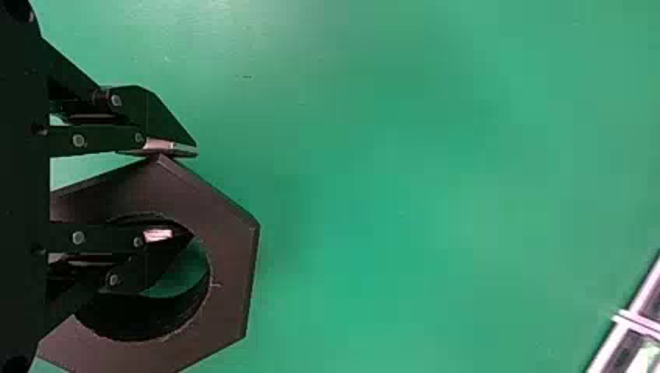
What's the camera depth reading for the surface at 525,118? Answer in a sentence.
The z-distance from the camera to the surface at 525,118 is 0.272 metres.

Measure how far the surface at 475,62 and the surface at 391,108 are from each other. Answer in a sentence.
In the real scene, the surface at 475,62 and the surface at 391,108 are separated by 0.078 metres, point to point.

Work out how much farther the surface at 475,62 lies from the camera than the surface at 92,163 does. Answer in a sentence.
Seen from the camera, the surface at 475,62 lies further off than the surface at 92,163 by about 0.073 metres.

